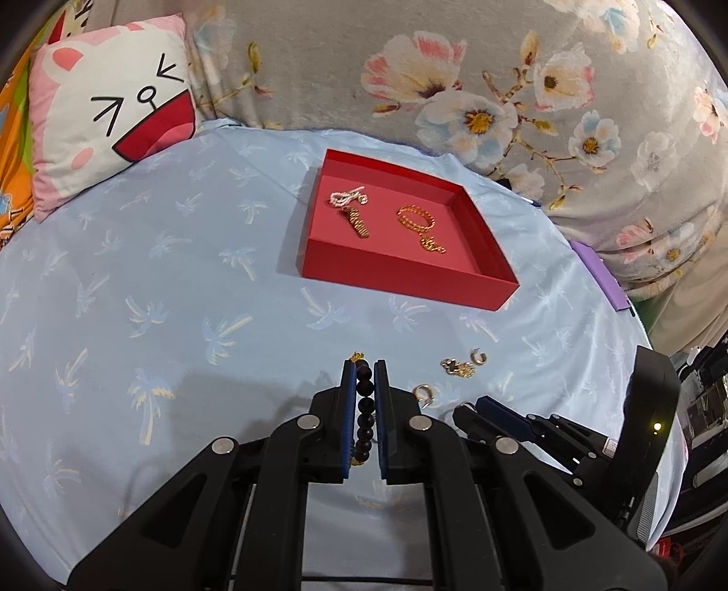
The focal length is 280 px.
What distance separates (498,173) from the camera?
0.591 m

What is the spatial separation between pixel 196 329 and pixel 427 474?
20.4 cm

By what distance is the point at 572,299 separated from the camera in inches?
16.56

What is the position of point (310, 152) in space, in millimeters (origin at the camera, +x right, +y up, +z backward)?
(-94, 252, -441)

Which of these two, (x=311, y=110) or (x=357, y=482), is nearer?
(x=357, y=482)

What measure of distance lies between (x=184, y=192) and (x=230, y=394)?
0.943ft

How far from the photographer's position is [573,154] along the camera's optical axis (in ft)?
1.563

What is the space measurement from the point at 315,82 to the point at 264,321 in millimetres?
480

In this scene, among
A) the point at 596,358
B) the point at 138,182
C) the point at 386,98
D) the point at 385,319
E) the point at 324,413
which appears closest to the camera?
the point at 324,413

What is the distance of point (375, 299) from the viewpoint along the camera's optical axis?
0.278 meters

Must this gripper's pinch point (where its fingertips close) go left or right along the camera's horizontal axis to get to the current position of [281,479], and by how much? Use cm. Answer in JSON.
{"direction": "left", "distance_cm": 1.9}

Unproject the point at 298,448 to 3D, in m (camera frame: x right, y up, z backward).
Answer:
(-0.017, -0.041, -0.064)

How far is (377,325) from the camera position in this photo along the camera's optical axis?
257 mm

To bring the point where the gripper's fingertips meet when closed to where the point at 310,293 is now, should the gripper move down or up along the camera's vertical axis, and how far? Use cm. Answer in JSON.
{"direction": "up", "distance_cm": 3.6}

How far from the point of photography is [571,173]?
520 millimetres

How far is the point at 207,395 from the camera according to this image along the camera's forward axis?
16.7 centimetres

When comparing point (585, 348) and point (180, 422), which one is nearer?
point (180, 422)

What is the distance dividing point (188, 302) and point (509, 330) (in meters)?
0.346

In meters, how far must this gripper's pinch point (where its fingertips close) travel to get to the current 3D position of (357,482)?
0.096

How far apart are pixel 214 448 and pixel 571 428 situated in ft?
0.733

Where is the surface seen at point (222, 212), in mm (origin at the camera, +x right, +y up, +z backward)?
(-172, 100, -298)

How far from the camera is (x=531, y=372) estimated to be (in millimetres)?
271

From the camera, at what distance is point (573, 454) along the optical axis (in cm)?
12.5

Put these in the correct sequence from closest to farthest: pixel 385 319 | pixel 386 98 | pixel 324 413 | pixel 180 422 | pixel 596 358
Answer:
1. pixel 324 413
2. pixel 180 422
3. pixel 385 319
4. pixel 596 358
5. pixel 386 98

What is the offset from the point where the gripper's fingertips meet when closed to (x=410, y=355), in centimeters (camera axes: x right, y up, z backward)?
(4.1, -1.9, -11.3)

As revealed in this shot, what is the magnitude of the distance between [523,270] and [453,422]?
1.097 feet
